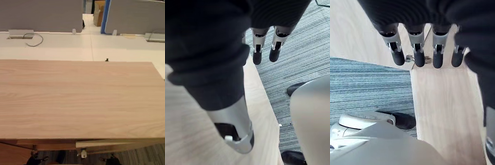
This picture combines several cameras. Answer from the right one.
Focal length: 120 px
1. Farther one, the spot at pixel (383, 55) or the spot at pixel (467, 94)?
The spot at pixel (467, 94)
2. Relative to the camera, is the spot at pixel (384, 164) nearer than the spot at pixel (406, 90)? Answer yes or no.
Yes
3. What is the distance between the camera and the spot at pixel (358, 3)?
29.4 centimetres
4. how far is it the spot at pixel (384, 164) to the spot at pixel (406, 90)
49.6 centimetres
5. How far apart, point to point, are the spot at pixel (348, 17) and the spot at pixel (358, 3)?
5.7 centimetres
